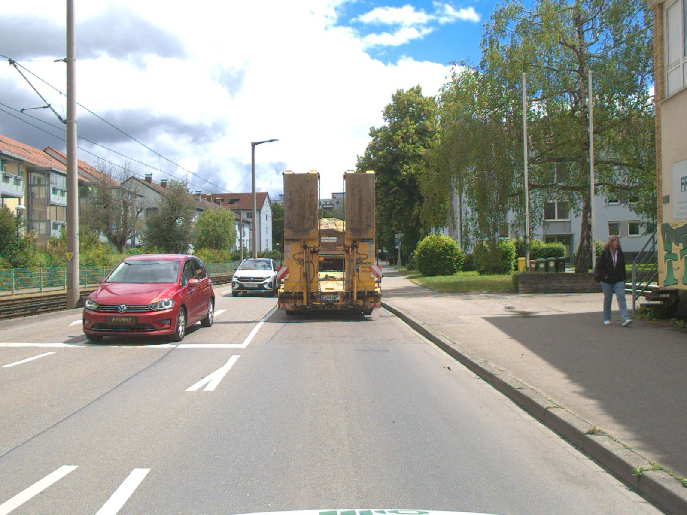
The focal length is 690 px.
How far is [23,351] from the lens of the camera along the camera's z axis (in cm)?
1187

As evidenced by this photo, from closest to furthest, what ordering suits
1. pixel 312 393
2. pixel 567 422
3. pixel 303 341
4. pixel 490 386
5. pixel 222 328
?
pixel 567 422 < pixel 312 393 < pixel 490 386 < pixel 303 341 < pixel 222 328

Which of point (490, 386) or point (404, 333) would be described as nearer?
point (490, 386)

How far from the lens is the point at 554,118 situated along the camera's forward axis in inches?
1239

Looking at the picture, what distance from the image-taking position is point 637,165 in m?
29.0

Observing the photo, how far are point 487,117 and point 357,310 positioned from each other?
14342 mm

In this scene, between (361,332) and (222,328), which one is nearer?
(361,332)

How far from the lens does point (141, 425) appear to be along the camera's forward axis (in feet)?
21.3

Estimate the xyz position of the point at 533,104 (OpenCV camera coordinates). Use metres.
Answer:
(8.51, -6.56, 31.19)

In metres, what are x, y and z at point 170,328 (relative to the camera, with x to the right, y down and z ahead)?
(-3.20, 1.26, 12.80)

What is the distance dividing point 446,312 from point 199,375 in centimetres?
997

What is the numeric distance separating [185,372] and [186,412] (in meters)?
2.67

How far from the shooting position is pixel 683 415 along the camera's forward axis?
251 inches

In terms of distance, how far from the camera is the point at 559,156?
100.0 feet

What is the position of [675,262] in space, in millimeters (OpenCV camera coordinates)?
(6088, 84, 12775)

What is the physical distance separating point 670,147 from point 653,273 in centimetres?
434

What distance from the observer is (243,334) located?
14430 mm

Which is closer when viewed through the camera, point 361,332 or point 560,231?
point 361,332

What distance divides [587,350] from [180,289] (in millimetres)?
7452

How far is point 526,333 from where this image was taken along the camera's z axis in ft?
42.9

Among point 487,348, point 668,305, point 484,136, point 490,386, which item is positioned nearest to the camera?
point 490,386

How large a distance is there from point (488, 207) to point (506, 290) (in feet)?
13.3

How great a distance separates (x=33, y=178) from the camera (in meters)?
53.7
